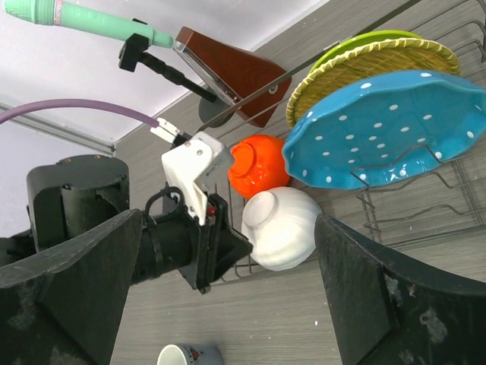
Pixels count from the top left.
The displacement taking the lime-green plate at (378, 36) to the blue white-dotted plate at (399, 122), expressed in the camera's left/right, up/down and forward/back, is 0.022 metres right, 0.082 metres down and 0.005 metres forward.
Going from the orange bowl at (257, 174) to the lime-green plate at (378, 36) in camera left/right, up/down and forward/back terms: 0.103 metres right, 0.129 metres up and 0.175 metres back.
the location of the blue white-dotted plate at (399, 122) relative to the white bowl at (282, 211), in camera left/right, up/down, forward/back: 0.100 metres right, 0.095 metres up and 0.095 metres back
